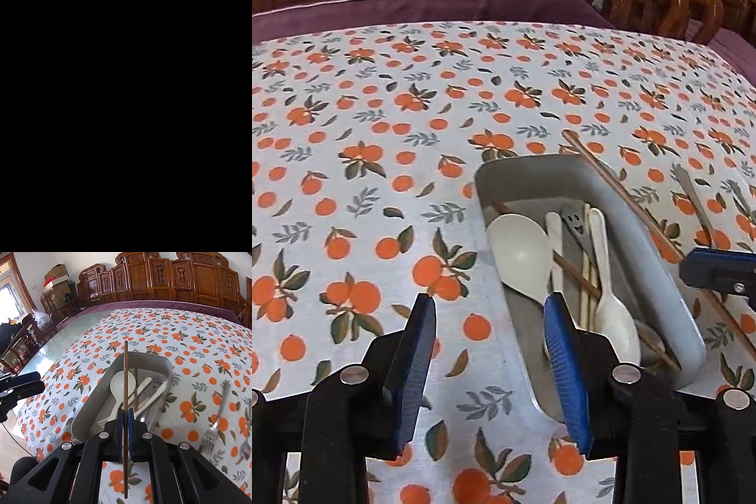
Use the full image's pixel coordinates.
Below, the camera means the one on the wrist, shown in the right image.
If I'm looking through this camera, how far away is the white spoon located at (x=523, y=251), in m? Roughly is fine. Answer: 0.29 metres
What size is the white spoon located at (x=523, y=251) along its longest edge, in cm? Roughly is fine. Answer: 7 centimetres
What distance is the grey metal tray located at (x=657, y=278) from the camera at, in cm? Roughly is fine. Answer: 26 centimetres
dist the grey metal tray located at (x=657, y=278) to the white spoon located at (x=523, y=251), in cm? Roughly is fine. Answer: 11 centimetres
